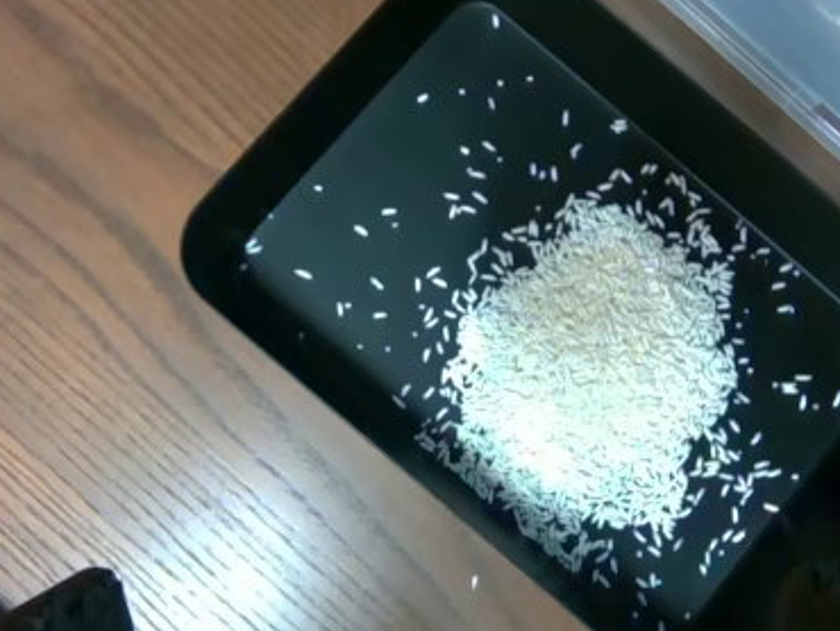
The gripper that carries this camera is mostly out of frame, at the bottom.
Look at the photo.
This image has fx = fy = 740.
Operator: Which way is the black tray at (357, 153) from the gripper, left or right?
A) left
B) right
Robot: A)
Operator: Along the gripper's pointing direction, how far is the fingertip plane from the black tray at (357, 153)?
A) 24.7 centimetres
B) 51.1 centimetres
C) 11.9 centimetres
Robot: A)
